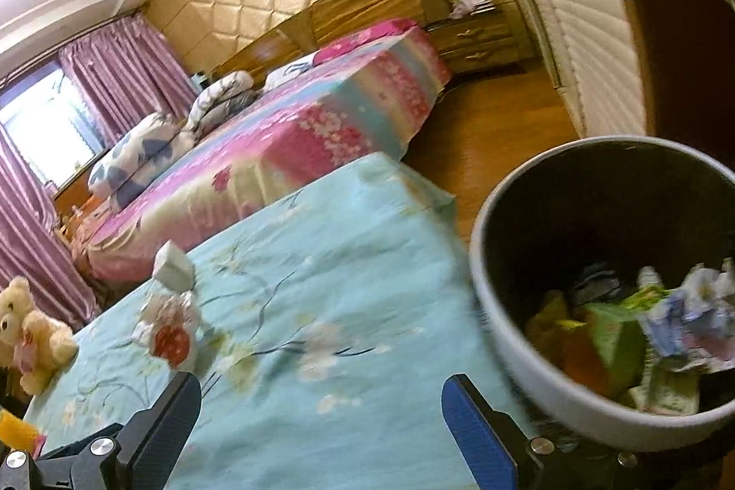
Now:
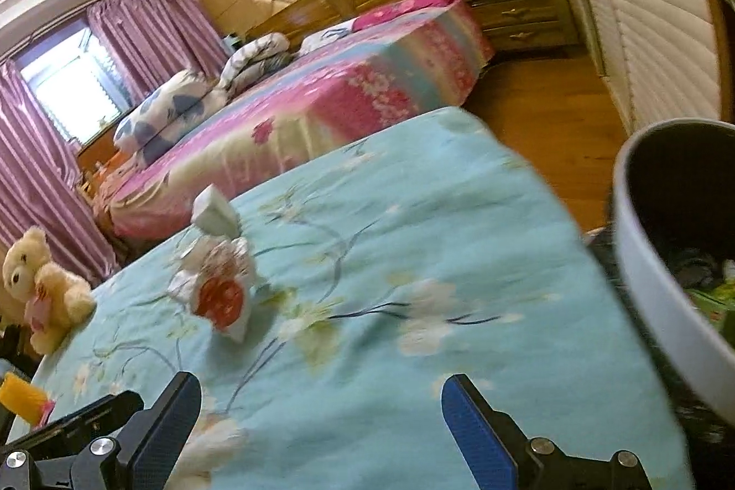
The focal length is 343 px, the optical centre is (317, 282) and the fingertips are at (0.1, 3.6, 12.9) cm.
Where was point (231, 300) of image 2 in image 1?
[180, 343]
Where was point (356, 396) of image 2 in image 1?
[265, 414]
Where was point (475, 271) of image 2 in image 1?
[361, 312]
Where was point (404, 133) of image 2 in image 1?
[329, 185]
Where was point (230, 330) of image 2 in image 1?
[181, 367]
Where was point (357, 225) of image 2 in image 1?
[281, 275]
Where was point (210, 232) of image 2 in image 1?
[168, 284]
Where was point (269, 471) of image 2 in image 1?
[205, 473]
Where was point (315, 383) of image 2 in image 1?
[239, 405]
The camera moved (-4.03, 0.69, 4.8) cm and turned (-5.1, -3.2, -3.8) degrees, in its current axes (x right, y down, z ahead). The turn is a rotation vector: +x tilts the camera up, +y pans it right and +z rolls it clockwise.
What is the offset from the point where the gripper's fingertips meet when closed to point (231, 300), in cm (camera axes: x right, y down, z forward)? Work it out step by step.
Same point in image 1: (180, 343)
Lens distortion: too large to triangulate
Depth by eye ≈ 20.2 cm
Right of the camera = (x − centre x) × depth / focal length = (231 − 317) × 20.2 / 343 = -5.1 cm
Down from the camera = (y − centre y) × depth / focal length = (300 − 282) × 20.2 / 343 = 1.1 cm
Offset = (right, down, depth) − fingertips = (-5.1, 1.1, 20.2) − (0.1, 3.6, 12.9) = (-5.2, -2.5, 7.3) cm
Between the fingers? no
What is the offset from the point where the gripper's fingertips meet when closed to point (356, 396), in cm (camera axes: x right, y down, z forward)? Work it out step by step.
Same point in image 1: (265, 414)
Lens distortion: too large to triangulate
Depth by eye ≈ 14.2 cm
Right of the camera ≈ 1.7 cm
Down from the camera ≈ 4.9 cm
Offset = (right, down, depth) − fingertips = (1.7, 4.9, 14.2) − (0.1, 3.6, 12.9) = (1.6, 1.3, 1.3) cm
Between the fingers? maybe
